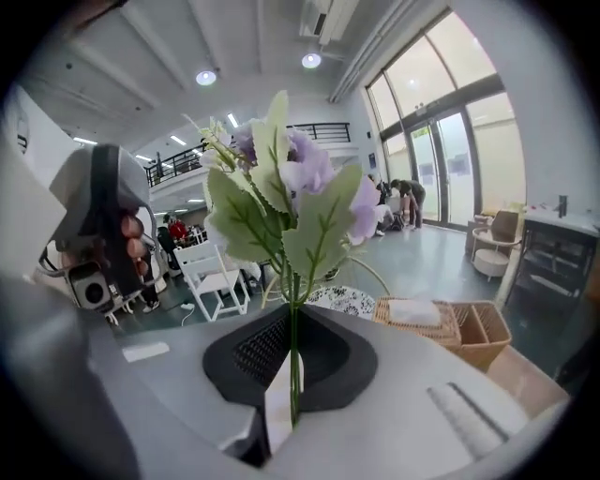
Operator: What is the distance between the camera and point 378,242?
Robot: 245 centimeters.
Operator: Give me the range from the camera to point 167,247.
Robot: 184 centimeters.
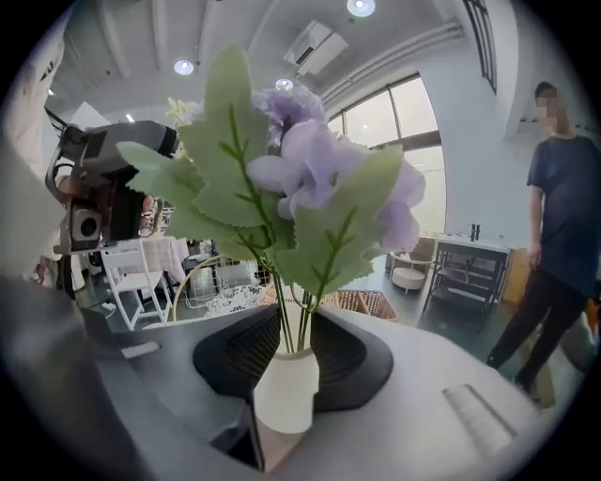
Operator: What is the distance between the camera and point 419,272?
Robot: 157 centimeters.
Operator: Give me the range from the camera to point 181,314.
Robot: 100 centimeters.
